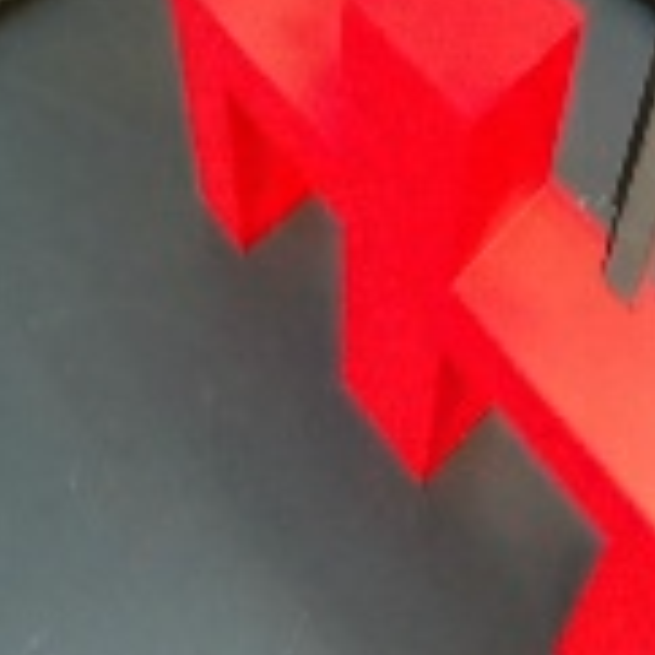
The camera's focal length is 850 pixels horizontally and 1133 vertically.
- range to the point at (408, 257): 17 cm.
- depth of the point at (94, 24): 28 cm.
- point-to-point distance the point at (408, 257)–the point at (94, 24): 16 cm.
- camera range to the point at (397, 619): 20 cm.
- the point at (35, 213) / the point at (636, 652) distance: 18 cm.
- the point at (397, 110) z-depth: 15 cm.
- farther object (the point at (35, 213) | the point at (636, 652)): The point at (35, 213).
